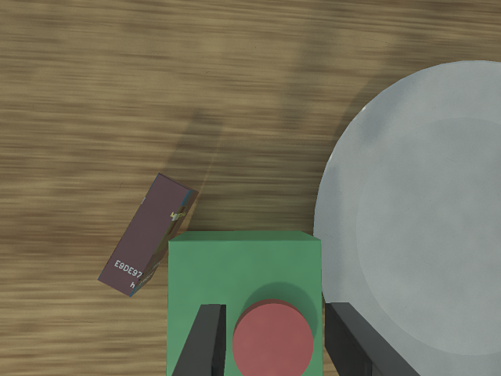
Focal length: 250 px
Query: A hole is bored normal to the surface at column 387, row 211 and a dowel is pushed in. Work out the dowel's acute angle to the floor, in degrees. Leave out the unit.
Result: 90
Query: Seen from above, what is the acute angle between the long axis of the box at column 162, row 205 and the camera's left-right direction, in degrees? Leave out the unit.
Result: 62
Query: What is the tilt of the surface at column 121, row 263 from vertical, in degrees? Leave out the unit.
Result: 90
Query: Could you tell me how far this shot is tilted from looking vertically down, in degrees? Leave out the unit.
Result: 5
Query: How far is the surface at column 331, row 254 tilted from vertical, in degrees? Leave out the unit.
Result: 67
